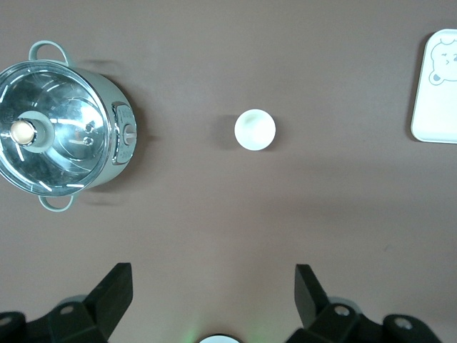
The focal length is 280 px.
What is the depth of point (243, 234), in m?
0.646
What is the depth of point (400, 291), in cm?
65.1
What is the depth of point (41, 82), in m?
0.501
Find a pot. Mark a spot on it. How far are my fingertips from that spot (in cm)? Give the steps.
Where the fingertips would meet: pixel (213, 279), depth ≈ 16.4 cm
Pot: pixel (68, 125), depth ≈ 55.6 cm
Forward = object depth − fingertip depth = 55.6 − 16.4 = 39.2 cm
Right of the fingertips ≈ -31.7 cm
Down from the fingertips ≈ -16.2 cm
Total distance = √(forward² + right² + down²) = √(39.2² + (-31.7)² + (-16.2)²) = 53.0 cm
